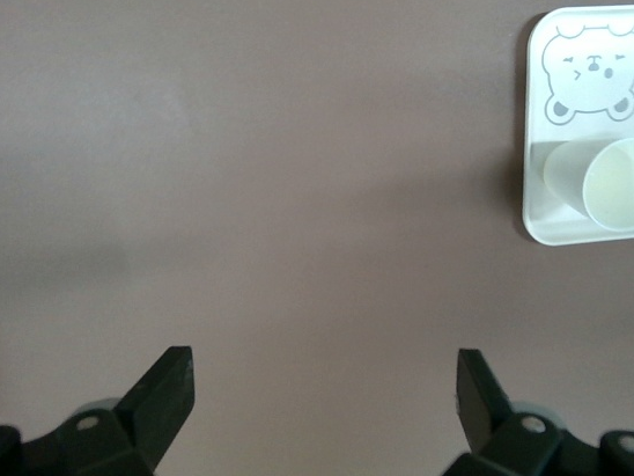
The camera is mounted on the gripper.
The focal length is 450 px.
Relative to the gripper, how far over to the left or right is the tray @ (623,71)?
A) right by 26.6 cm B) left by 26.6 cm

A)

How far laterally do the gripper fingers have to travel to be aligned with the cup?
A) right by 24.6 cm B) left by 24.6 cm

A)

How far does the hand have to reach forward to get level with the tray?
A) 27.4 cm B) 46.8 cm

A)

Is the cup beyond where the jaws end up after a 10 cm advance along their pointing direction?
A) Yes B) No

A)

